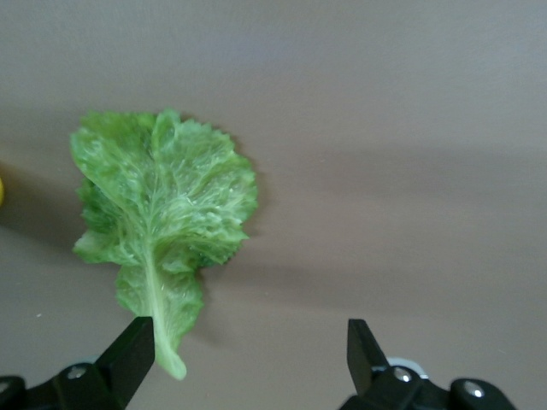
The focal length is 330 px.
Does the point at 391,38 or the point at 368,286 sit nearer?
the point at 391,38

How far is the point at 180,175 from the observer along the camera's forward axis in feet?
0.65

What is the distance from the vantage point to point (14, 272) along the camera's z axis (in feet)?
0.80

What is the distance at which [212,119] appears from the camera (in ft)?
0.65

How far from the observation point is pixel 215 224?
0.20 m

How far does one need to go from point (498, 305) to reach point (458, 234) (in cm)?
6.8

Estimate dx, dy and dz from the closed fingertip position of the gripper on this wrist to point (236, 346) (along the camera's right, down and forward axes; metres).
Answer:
(-0.020, 0.050, 0.094)

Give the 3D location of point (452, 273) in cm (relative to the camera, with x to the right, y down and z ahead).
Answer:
(12.3, 4.7, 22.8)

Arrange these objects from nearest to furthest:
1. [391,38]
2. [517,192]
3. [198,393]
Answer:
[391,38] < [517,192] < [198,393]

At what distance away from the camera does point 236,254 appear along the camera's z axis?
229 mm

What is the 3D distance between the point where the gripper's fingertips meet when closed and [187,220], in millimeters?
77

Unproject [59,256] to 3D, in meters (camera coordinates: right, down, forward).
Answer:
(-0.156, 0.036, 0.237)

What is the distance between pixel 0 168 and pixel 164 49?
0.14 m

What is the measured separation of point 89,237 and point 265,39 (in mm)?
169

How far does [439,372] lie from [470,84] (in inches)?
8.42

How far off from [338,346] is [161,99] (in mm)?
215

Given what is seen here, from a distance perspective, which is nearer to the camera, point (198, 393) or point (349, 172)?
point (349, 172)

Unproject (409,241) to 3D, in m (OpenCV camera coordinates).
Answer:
(0.090, 0.023, 0.221)

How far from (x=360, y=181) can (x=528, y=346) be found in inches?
7.34

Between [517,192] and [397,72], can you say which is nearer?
[397,72]

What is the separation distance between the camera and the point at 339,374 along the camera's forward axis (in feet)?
0.86

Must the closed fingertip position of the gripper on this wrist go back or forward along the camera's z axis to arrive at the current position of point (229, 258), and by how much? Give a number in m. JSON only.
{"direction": "forward", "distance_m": 0.065}

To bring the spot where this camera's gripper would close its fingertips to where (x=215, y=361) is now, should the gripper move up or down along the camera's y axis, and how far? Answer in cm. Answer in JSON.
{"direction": "down", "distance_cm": 6.5}

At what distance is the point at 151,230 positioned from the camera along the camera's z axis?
202 mm

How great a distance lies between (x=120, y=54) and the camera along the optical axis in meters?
0.19

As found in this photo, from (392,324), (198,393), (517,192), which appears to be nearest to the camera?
(517,192)

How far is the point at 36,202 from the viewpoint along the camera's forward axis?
0.22 metres
